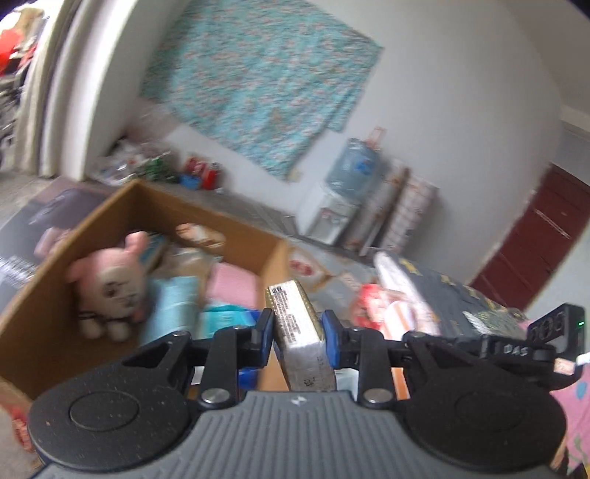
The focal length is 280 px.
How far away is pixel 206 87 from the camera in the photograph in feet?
4.909

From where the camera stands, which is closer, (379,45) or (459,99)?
(379,45)

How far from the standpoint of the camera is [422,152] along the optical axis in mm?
1852

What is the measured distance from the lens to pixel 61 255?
8.27 inches

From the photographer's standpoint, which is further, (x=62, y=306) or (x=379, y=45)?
(x=379, y=45)

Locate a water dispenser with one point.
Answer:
(336, 206)

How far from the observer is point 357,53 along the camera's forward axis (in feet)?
4.772

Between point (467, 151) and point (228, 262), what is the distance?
87.38 inches

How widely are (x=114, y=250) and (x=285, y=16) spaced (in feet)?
6.014

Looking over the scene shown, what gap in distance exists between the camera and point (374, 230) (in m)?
2.033

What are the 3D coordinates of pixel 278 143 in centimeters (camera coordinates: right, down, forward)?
(-12.8, -74.6, 177.2)

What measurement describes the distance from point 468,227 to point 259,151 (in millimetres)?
1980

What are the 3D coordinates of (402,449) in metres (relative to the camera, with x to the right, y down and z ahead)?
(0.021, 0.039, 0.042)

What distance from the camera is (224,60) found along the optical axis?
1414mm

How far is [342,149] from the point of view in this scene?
5.688 feet

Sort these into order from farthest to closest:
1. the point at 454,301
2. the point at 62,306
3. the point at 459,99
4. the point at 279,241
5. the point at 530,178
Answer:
the point at 530,178
the point at 459,99
the point at 454,301
the point at 279,241
the point at 62,306

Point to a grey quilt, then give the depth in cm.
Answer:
(443, 291), 83.8 cm

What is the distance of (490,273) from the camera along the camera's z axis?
244.8cm

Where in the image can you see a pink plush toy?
(111, 287)

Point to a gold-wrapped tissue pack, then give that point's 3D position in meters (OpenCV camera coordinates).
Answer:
(295, 317), at (-0.001, 0.033, 0.143)

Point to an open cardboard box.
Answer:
[48, 280]

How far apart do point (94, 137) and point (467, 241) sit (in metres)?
3.064
